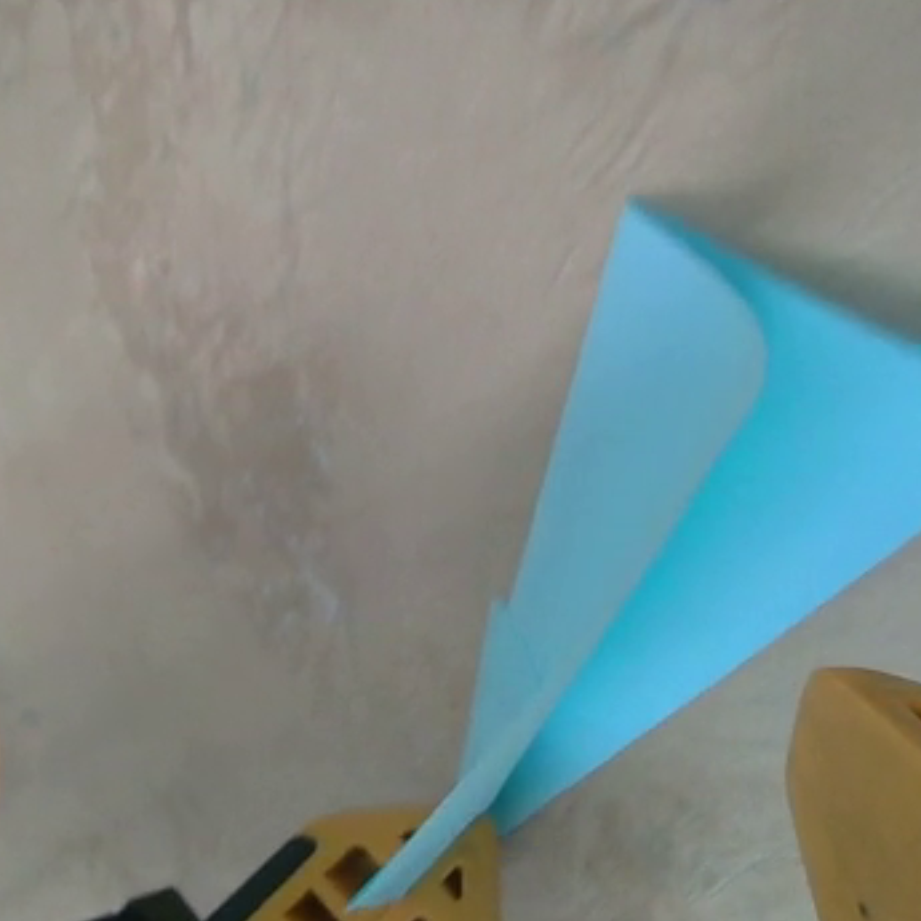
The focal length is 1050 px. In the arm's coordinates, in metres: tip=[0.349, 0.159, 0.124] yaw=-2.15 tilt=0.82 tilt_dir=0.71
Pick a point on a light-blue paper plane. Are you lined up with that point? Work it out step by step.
Light-blue paper plane: pixel (754, 444)
Going straight down, the gripper lands at: (893, 425)
Error right in the image: about -0.024 m
Error up in the image: about -0.009 m
Image right, in the arm's axes = (cos(yaw), sin(yaw)) = (cos(-2.15), sin(-2.15)) = (-0.547, -0.837)
Image up, in the arm's axes = (-sin(yaw), cos(yaw)) = (0.837, -0.547)
Move = error right * image right + error up * image up = -0.024 * (-0.547, -0.837) + (-0.009) * (0.837, -0.547) = (0.006, 0.025) m
New position = tip + move = (0.349, 0.159) + (0.006, 0.025) = (0.355, 0.184) m
Distance to move = sqrt(0.006^2 + 0.025^2) = 0.026 m
Lined up (within 0.02 m)? 0.026 >= 0.02, so no
